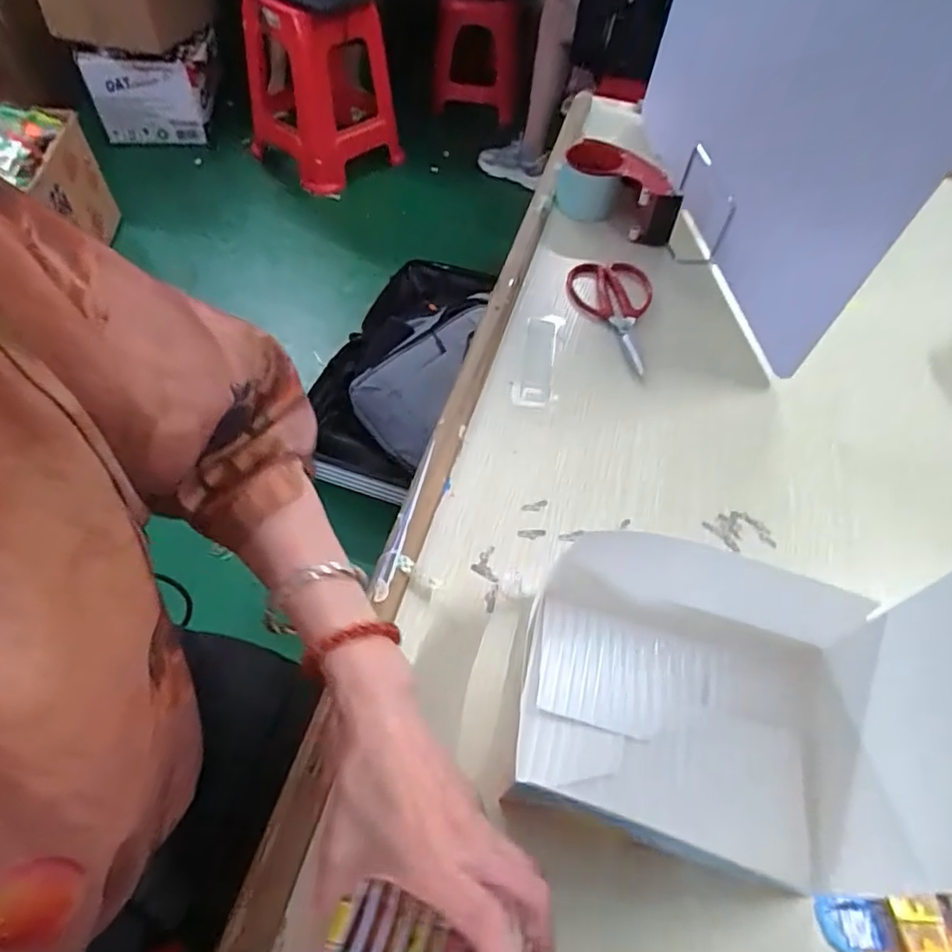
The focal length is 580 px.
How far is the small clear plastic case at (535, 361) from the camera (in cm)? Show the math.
Endpoints: (544, 316), (531, 407)
Physical span ≈ 9.9 cm
Apparent span = √((544 − 531)² + (407 − 316)²) = 92 px
Distance from the camera = focal length × physical span / apparent span = 580 × 9.9 / 92 = 62.4 cm
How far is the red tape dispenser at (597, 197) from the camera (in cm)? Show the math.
Endpoints: (559, 169), (678, 213)
Physical span ≈ 16.9 cm
Apparent span = √((678 − 559)² + (213 − 169)²) = 127 px
Distance from the camera = focal length × physical span / apparent span = 580 × 16.9 / 127 = 77.2 cm
